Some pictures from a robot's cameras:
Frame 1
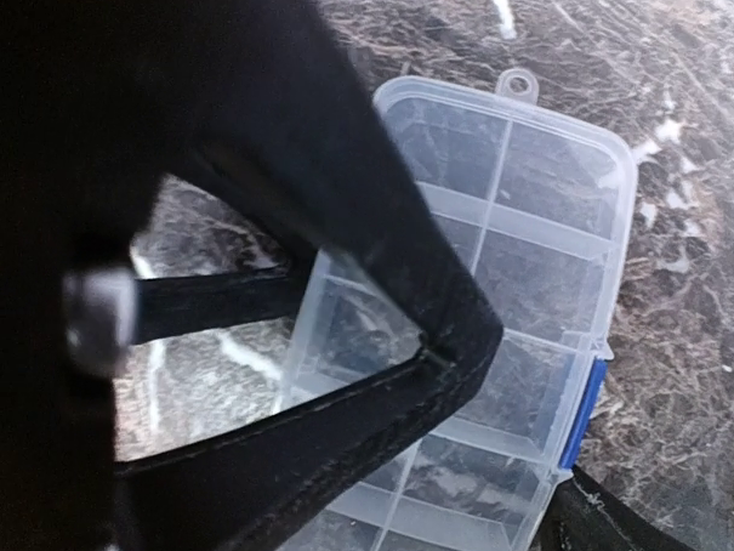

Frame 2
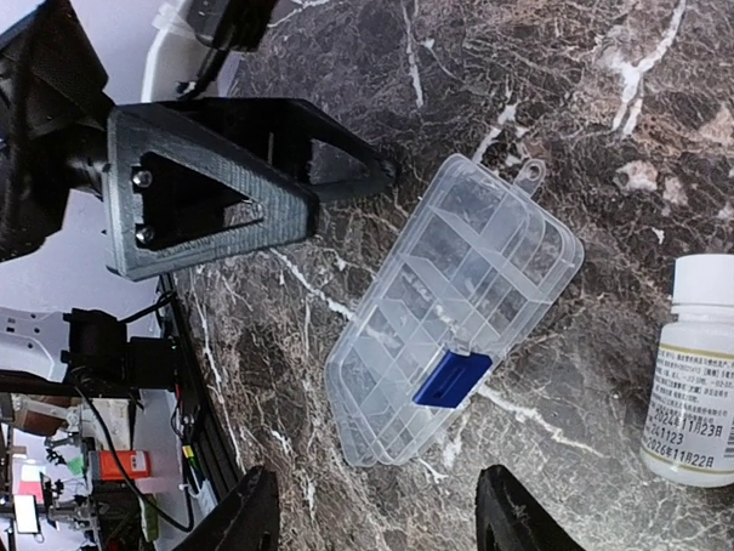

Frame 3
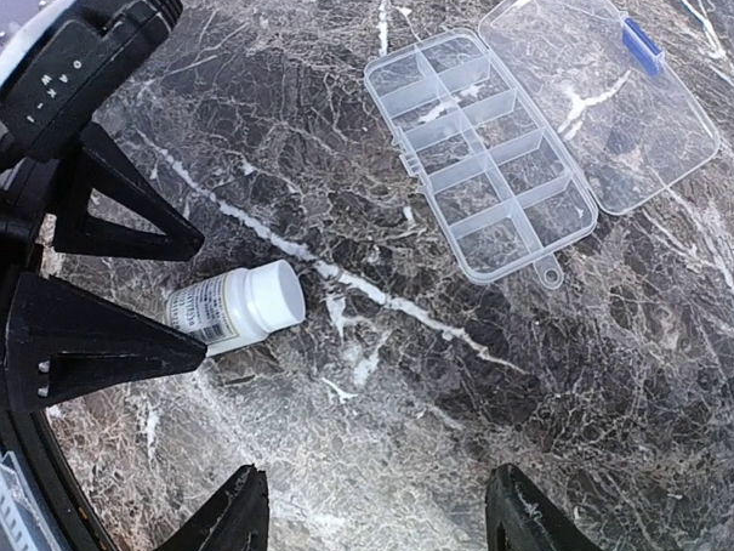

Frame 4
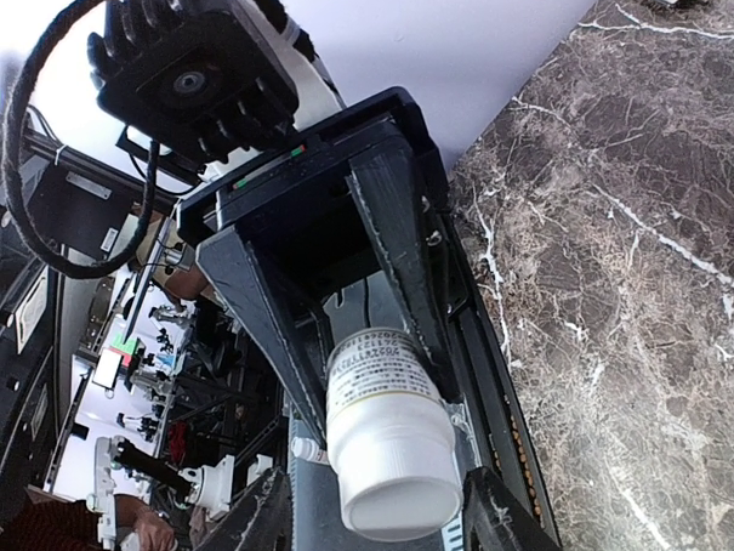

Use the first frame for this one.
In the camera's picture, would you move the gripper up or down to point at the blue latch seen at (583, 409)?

up

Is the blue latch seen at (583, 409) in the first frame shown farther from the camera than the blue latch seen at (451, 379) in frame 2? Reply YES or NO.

NO

